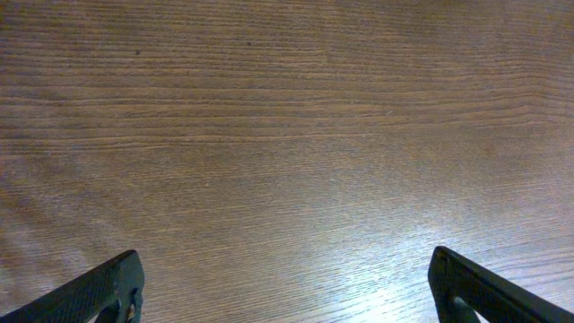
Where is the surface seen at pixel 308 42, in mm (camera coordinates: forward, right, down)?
(200, 14, -82)

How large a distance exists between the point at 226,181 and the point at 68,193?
0.096 m

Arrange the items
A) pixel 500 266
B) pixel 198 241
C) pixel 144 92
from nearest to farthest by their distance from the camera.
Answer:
pixel 144 92 → pixel 198 241 → pixel 500 266

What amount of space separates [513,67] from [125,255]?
1.015 ft

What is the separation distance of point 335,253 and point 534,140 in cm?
21.4

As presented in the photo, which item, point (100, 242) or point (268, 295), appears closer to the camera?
point (100, 242)

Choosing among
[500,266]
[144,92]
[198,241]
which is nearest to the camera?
[144,92]

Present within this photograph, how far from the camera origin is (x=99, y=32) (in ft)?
0.552

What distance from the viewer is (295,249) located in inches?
8.69

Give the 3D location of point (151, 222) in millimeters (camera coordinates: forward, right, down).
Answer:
(192, -91, 40)

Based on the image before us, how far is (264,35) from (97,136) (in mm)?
122

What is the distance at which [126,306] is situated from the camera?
8.6cm

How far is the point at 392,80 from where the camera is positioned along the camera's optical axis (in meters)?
0.220

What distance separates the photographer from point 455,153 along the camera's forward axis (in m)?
0.245

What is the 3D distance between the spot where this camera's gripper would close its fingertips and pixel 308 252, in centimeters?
13.5

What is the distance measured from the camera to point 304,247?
8.76 inches

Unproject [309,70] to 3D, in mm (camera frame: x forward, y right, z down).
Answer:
(203, 15, -64)

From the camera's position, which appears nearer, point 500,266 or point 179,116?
point 179,116

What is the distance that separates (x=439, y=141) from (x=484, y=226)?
0.099 meters

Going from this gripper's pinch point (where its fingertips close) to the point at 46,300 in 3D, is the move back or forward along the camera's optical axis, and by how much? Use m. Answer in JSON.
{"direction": "back", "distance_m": 0.033}

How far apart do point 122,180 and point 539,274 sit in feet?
1.289

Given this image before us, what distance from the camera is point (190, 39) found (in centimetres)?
18.1

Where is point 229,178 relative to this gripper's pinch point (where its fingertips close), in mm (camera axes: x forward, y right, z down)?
(105, -40, -22)

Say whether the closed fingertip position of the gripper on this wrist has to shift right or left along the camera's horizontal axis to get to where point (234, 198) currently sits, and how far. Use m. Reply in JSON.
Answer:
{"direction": "left", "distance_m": 0.037}

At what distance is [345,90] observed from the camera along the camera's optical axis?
0.695 feet

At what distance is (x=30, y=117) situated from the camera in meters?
0.166
